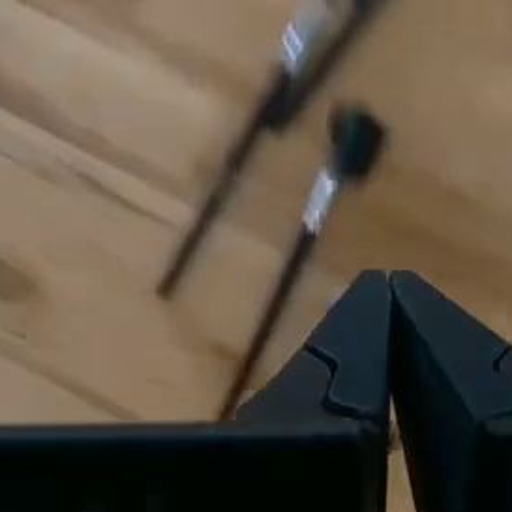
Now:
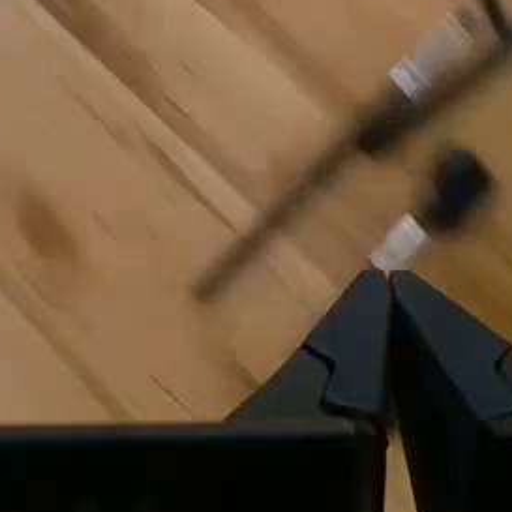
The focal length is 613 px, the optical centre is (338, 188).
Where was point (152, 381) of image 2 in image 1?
[142, 377]
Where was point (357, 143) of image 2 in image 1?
[261, 124]
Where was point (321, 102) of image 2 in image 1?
[220, 96]
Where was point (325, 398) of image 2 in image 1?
on the gripper
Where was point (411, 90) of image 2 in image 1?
[295, 66]
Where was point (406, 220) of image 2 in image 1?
[320, 179]
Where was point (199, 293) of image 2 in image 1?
[162, 292]
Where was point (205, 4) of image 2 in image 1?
[86, 31]
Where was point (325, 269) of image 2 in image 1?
[266, 238]
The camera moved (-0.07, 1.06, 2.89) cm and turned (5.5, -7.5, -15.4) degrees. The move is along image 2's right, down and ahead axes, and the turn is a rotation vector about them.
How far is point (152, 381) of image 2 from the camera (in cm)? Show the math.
In image 1: (142, 377)
Lens distortion: small
Corrected for the turn = (142, 377) rotated by (-5.5, 7.5, 15.4) degrees = (172, 386)
Shift in x = 172 - 152 = 20 px
Pixels from centre = 172 - 338 = -166 px
Depth = (focal length × move right - pixels from centre × move ahead) / shift = (613 × (-0.07) - (-166) × 2.89) / 20 = (-42.91 - (-479.74)) / 20 = 436.83 / 20 = 21.8 cm
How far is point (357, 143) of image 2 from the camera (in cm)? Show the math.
In image 1: (261, 124)
Lens distortion: small
Corrected for the turn = (261, 124) rotated by (-5.5, 7.5, 15.4) degrees = (353, 175)
Shift in y = 175 - 143 = 32 px
Pixels from centre = 175 - 188 = -13 px
Depth = (focal length × move down - pixels from centre × move ahead) / shift = (613 × 1.06 - (-13) × 2.89) / 32 = (649.78 - (-37.57)) / 32 = 687.35 / 32 = 21.5 cm
